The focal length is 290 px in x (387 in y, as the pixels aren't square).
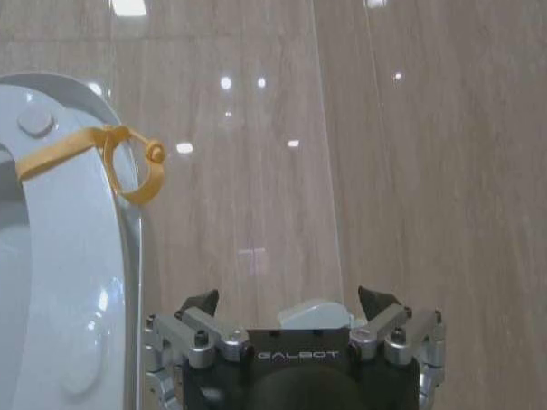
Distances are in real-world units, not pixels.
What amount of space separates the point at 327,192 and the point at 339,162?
0.060 metres

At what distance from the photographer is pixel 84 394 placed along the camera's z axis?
0.710ft

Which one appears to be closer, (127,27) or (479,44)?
(479,44)

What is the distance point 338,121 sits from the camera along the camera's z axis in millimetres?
596

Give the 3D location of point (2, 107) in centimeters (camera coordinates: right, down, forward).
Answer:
(-29.2, -7.8, 31.7)

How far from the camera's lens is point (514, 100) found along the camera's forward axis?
231 millimetres

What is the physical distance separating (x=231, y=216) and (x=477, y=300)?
1.450ft

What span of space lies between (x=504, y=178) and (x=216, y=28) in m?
0.626

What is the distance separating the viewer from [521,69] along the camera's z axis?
22.6 cm

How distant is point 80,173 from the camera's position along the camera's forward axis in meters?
0.290

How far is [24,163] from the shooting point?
289mm

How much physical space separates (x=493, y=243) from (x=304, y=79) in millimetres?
507

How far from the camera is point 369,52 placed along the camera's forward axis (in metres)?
0.465

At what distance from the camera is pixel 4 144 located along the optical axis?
301 mm

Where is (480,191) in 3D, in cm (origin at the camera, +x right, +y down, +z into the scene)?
(19.4, -0.9, 26.9)

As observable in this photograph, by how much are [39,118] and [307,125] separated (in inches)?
19.04

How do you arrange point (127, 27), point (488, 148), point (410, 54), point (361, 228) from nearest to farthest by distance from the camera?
point (488, 148) < point (410, 54) < point (361, 228) < point (127, 27)

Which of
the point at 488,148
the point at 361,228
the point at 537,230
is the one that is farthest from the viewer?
the point at 361,228

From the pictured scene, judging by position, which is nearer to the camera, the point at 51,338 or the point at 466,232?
the point at 51,338

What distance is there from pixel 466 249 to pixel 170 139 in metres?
0.555

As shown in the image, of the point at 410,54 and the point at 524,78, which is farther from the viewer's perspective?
the point at 410,54

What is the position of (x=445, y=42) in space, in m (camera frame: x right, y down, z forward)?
(0.182, -0.129, 0.306)

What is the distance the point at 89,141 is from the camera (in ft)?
0.995
